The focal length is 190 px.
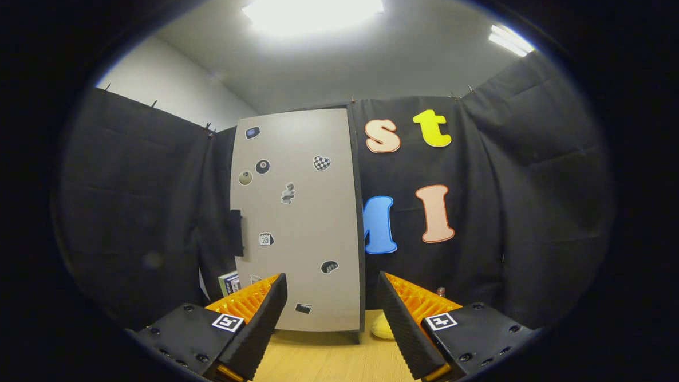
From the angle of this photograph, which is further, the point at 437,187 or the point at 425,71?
the point at 425,71

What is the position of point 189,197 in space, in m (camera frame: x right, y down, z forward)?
(-0.980, 0.032, 0.939)

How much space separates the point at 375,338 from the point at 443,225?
25.22 inches

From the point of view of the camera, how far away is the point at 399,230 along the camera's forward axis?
82.5cm

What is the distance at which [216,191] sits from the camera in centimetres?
103.7

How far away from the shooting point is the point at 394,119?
922 millimetres

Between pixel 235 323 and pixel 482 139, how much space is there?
1123mm

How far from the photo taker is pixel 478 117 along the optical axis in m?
0.732

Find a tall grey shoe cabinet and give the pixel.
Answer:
(299, 217)

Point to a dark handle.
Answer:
[236,233]

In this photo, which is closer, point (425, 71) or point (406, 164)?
point (406, 164)

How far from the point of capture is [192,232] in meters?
0.887

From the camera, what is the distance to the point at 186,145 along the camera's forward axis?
97.5 cm

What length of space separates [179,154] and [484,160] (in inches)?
71.81

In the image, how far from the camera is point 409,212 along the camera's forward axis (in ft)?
2.718

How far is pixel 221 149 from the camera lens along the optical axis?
3.691ft

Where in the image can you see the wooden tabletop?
[325,361]

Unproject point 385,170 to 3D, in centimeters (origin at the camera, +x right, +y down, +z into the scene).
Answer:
(22.0, -11.3, 88.6)

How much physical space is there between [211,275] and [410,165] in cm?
138.3
